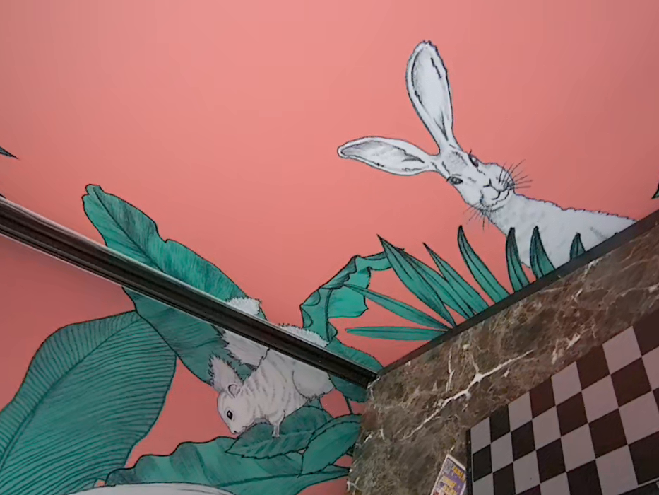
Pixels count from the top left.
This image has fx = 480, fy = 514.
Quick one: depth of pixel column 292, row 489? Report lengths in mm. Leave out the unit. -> 833
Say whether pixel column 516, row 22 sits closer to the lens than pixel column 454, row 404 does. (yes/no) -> yes
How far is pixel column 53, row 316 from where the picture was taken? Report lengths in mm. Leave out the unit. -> 822
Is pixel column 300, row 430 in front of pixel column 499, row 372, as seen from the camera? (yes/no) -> no
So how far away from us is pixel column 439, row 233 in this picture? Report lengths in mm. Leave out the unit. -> 613
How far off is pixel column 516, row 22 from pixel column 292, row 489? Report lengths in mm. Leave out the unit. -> 757
